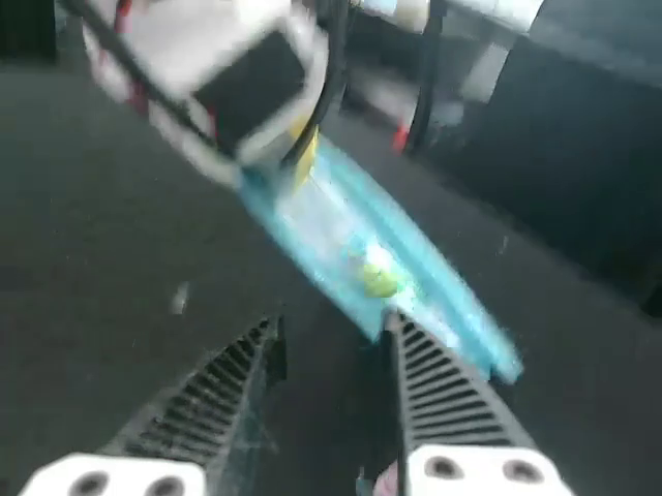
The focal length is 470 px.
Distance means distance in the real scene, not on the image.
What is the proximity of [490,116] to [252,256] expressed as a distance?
1.635 feet

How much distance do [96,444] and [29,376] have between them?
5.0 cm

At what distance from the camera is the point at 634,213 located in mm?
593

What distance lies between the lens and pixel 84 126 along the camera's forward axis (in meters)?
0.406

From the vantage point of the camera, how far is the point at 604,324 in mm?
359

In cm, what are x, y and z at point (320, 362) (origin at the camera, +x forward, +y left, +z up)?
(27.3, 0.3, -7.0)

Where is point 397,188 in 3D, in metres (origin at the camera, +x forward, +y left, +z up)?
(0.451, -0.070, 0.051)

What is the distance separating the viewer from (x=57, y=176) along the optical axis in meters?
0.345

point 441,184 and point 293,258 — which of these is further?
point 441,184

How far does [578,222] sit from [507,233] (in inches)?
10.54

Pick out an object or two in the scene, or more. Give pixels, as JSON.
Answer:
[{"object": "green pen", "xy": [380, 280]}]

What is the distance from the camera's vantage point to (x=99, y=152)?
0.381m

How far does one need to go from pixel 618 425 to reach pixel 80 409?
0.303 metres

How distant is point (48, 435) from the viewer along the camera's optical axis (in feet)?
0.677

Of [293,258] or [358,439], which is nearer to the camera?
[358,439]

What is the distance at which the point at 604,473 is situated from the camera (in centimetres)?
26.1

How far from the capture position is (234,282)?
0.999 feet

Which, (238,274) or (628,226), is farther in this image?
(628,226)
